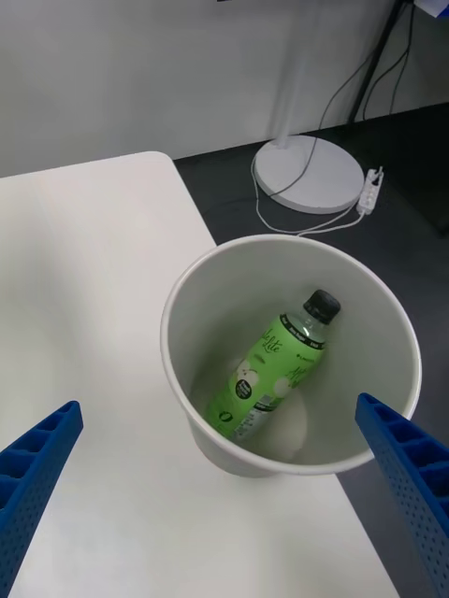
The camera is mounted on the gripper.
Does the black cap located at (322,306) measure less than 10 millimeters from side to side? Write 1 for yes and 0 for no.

0

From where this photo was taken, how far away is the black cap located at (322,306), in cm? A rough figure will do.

It's 36 centimeters away.

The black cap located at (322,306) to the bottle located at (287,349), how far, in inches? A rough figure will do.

roughly 2 inches

